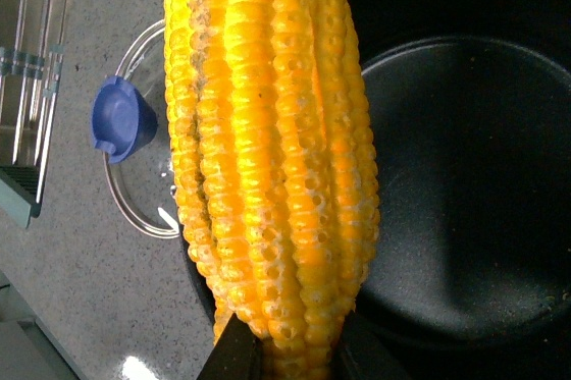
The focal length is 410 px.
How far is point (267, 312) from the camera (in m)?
0.08
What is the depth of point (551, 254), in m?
0.16
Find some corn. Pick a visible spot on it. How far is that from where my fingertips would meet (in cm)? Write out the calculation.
Where the fingertips would meet: at (277, 299), depth ≈ 10.0 cm
Corn: at (270, 154), depth ≈ 7.8 cm
Ahead = object depth − fingertip depth = 7.8 − 10.0 = -2.2 cm
Right of the fingertips ≈ -0.3 cm
Down from the fingertips ≈ -3.3 cm
Straight-line distance = √(ahead² + right² + down²) = √((-2.2)² + (-0.3)² + (-3.3)²) = 4.0 cm
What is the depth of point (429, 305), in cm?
18.6
